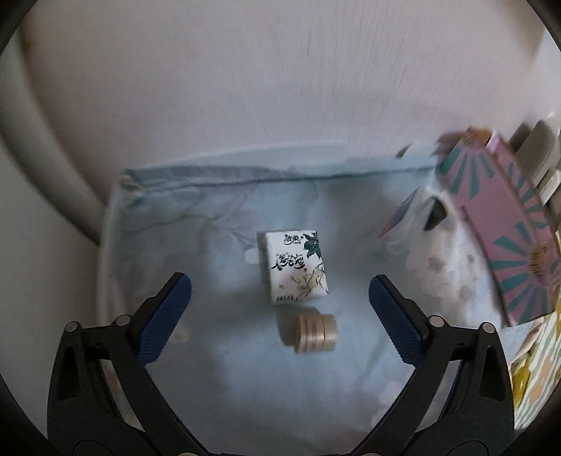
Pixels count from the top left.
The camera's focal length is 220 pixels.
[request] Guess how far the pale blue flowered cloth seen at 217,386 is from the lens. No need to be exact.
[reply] About 14 centimetres
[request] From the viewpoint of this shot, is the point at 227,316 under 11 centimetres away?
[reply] No
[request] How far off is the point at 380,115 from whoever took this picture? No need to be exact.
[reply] About 20 centimetres
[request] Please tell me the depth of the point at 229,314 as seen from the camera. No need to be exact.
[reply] About 17 centimetres
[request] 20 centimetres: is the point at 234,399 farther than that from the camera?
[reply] No
